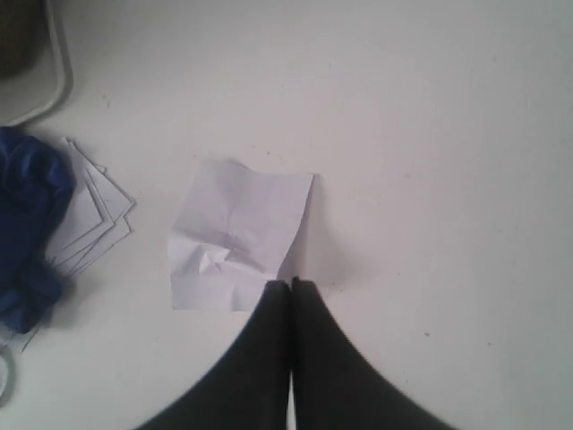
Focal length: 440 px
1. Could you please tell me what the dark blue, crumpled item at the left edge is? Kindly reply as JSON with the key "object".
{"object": "cloth"}
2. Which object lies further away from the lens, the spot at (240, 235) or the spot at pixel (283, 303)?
the spot at (240, 235)
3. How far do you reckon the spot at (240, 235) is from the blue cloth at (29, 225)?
7.9 inches
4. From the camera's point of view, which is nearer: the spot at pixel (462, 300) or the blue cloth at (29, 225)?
the spot at pixel (462, 300)
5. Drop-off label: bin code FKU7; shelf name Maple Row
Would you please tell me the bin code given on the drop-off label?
FKU7
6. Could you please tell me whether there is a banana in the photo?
No, there isn't
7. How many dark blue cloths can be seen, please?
Just one
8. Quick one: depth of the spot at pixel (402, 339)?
12.8 inches
